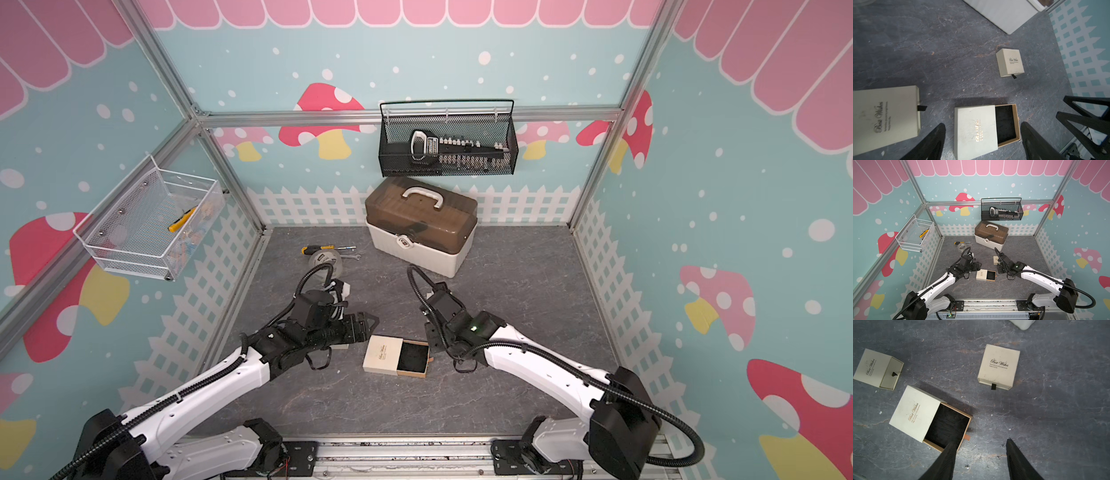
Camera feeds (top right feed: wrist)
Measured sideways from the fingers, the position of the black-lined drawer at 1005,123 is 6.2 centimeters right.
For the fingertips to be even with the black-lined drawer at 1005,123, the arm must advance 10.4 centimeters.
